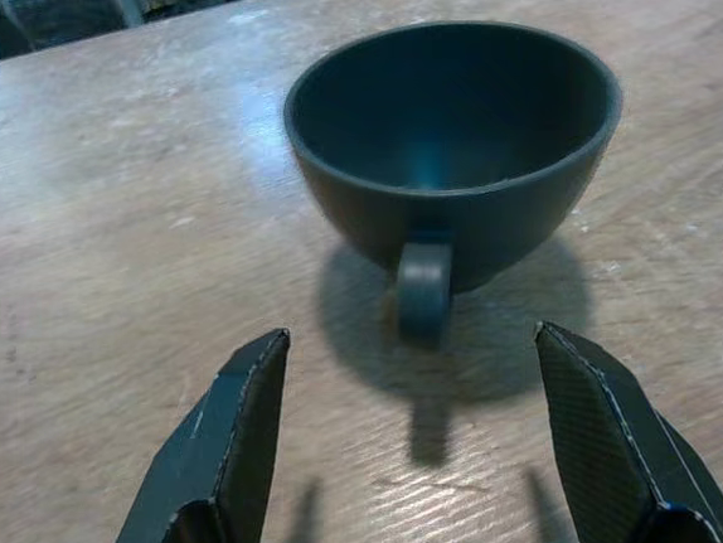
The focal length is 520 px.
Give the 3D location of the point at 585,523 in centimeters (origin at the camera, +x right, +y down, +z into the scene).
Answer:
(3.6, 4.1, 8.2)

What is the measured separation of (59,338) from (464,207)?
0.151m

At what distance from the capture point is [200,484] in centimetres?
6.6

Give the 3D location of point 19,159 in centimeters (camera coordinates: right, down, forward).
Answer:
(-18.1, -6.0, 27.6)

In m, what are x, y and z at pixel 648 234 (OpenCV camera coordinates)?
(0.101, -0.013, 0.179)

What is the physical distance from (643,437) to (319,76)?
13.3 centimetres

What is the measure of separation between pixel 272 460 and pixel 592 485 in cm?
5.5

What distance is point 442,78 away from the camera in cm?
18.1

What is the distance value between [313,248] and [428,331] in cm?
8.7

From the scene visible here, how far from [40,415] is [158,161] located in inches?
5.37

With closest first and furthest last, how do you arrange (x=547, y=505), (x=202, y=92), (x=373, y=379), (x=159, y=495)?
(x=159, y=495)
(x=547, y=505)
(x=373, y=379)
(x=202, y=92)

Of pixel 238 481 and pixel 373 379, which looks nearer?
pixel 238 481

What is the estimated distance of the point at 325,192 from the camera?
13.6 cm

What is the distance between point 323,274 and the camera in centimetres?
18.7

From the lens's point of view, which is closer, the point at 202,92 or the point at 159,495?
the point at 159,495

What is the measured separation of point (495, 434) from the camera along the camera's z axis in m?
0.139

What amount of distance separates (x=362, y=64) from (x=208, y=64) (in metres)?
0.188

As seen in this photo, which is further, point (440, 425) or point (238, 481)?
point (440, 425)

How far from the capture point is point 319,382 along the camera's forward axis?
0.157 metres

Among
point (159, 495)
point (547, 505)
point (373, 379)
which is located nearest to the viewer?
point (159, 495)

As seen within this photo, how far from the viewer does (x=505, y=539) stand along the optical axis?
4.77 inches

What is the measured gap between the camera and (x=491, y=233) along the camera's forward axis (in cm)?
12.6

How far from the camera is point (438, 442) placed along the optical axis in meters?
0.140
